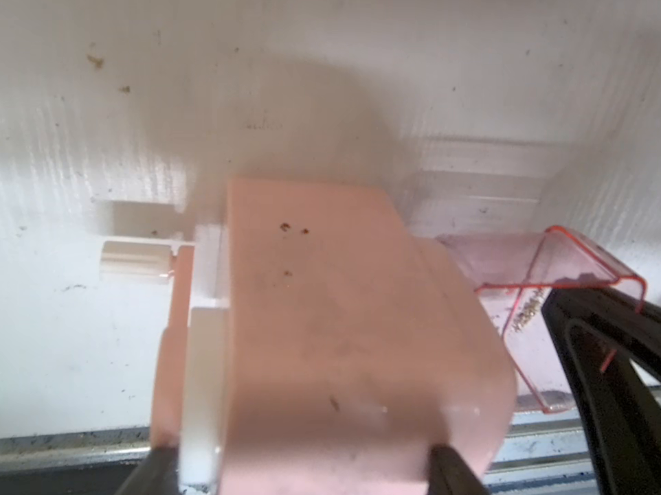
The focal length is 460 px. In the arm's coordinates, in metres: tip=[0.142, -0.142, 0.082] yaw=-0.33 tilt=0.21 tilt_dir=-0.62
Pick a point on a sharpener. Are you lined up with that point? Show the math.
Sharpener: pixel (331, 343)
Spot straight below the gripper: (303, 471)
Offset right in the image ~ 0.007 m
Offset up in the image ~ 0.025 m
Image right, in the arm's axes = (cos(yaw), sin(yaw)) = (cos(-0.33), sin(-0.33)) = (0.946, -0.324)
Image up, in the arm's axes = (-sin(yaw), cos(yaw)) = (0.324, 0.946)
Move = offset right * image right + offset up * image up = 0.007 * (0.946, -0.324) + 0.025 * (0.324, 0.946) = (0.015, 0.021) m
Goal = tip + move = (0.142, -0.142) + (0.015, 0.021) = (0.157, -0.121) m
Distance to move = sqrt(0.015**2 + 0.021**2) = 0.026 m
Lined up (within 0.02 m)? 0.026 >= 0.02, so no
